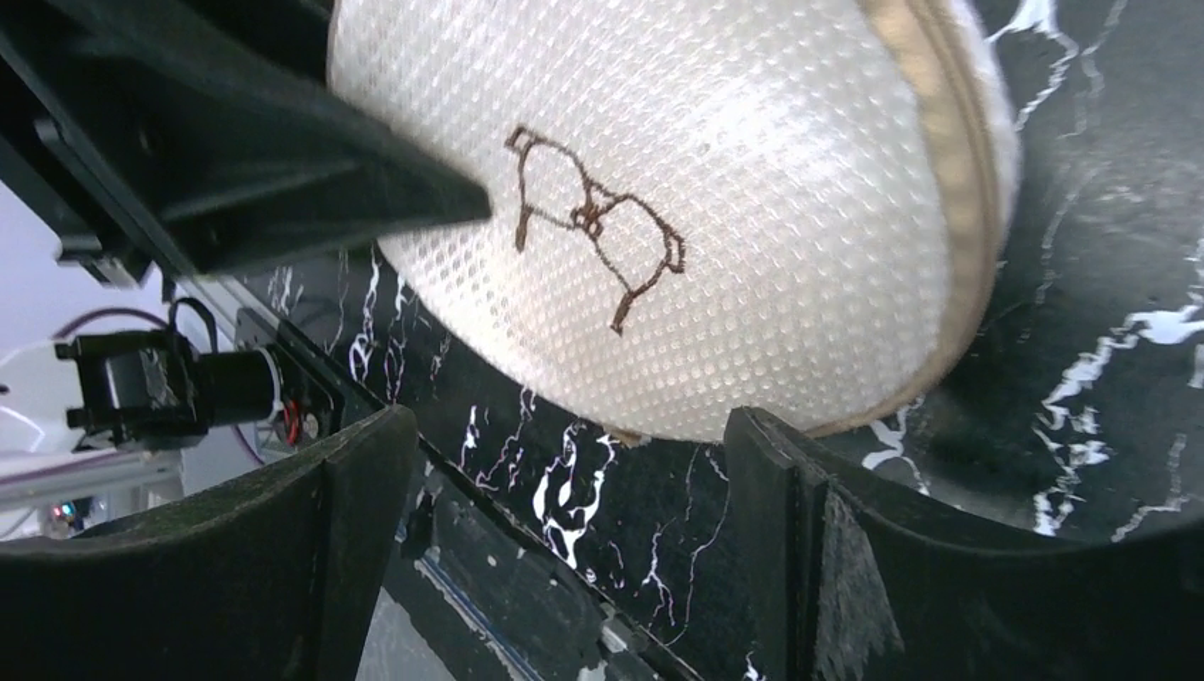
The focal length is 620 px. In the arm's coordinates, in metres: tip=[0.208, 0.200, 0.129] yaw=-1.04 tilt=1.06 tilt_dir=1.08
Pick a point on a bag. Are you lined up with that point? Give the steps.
Bag: at (739, 227)
Spot straight below the gripper: (648, 404)
Offset right in the image ≈ 0.039 m
Offset up in the image ≈ 0.043 m
Image right, in the arm's axes = (cos(yaw), sin(yaw)) = (cos(-1.04), sin(-1.04)) = (0.506, -0.862)
Image up, in the arm's axes = (-sin(yaw), cos(yaw)) = (0.862, 0.506)
Move = offset right × image right + offset up × image up = 0.039 × (0.506, -0.862) + 0.043 × (0.862, 0.506) = (0.057, -0.012) m
Target = tip + move = (0.208, 0.200) + (0.057, -0.012) = (0.265, 0.188) m
Distance to move = √(0.057² + (-0.012)²) = 0.058 m
Lined up (within 0.02 m)? 0.058 ≥ 0.02, so no
